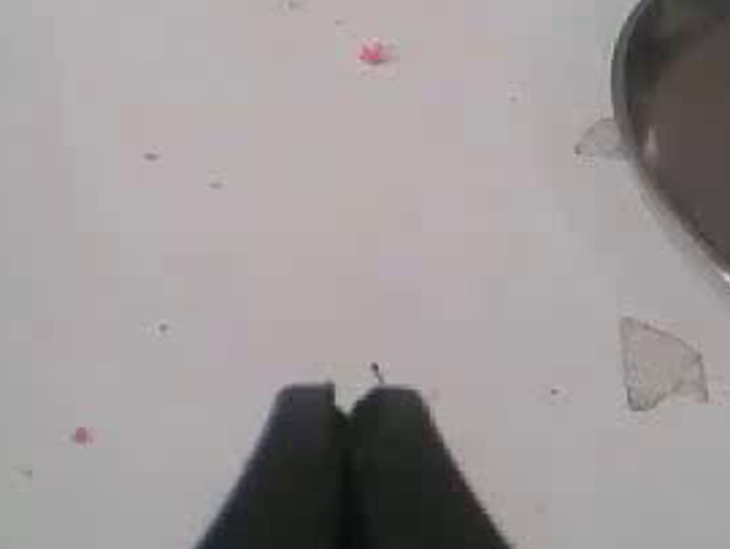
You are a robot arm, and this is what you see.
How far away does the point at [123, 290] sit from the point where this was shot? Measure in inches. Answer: About 13.4 in from the camera.
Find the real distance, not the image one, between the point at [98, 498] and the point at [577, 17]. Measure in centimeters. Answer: Roughly 25.3 cm.
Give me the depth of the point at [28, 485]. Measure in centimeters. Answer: 29.4 cm or so.
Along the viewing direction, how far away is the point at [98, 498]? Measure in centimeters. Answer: Around 29.3 cm.
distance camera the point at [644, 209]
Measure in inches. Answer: It's 15.2 in away.
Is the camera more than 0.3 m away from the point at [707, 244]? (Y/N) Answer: Y
